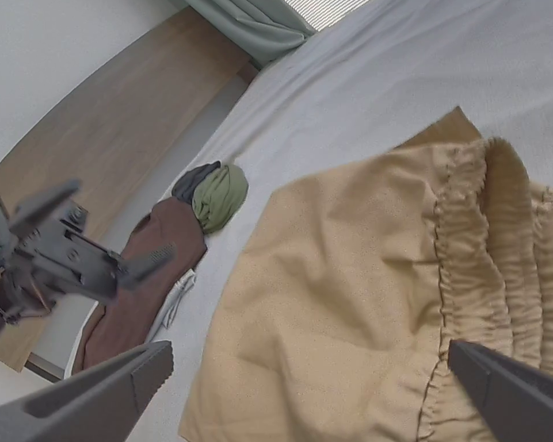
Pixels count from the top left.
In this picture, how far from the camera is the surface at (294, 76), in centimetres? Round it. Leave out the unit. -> 72
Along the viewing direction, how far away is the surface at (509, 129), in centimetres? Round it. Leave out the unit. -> 16
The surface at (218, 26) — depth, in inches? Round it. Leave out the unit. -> 44
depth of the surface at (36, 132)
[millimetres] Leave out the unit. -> 781
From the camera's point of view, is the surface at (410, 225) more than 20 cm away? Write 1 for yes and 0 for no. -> 0
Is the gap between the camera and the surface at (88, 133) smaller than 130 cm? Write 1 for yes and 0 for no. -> 1
